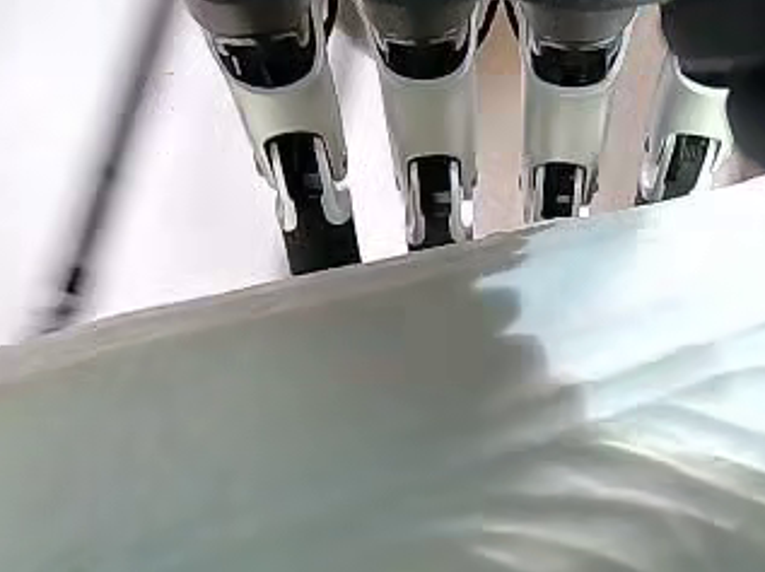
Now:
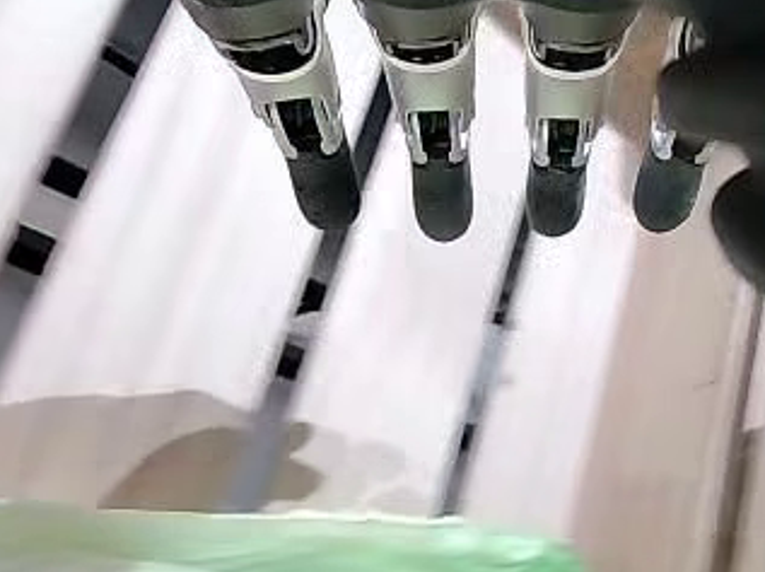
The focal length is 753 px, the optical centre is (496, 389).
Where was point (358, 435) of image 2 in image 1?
hidden
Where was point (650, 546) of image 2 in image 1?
hidden
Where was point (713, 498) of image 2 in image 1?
hidden
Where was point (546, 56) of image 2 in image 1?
on the gripper
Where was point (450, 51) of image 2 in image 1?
on the gripper
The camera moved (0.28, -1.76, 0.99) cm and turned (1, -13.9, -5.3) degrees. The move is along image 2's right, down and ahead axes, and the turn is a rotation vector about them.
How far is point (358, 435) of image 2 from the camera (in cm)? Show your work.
Same point in image 1: hidden, so can't triangulate
Depth by eye ≈ 25.0 cm
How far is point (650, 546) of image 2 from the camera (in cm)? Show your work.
Same point in image 1: hidden, so can't triangulate
Depth by eye ≈ 27.7 cm
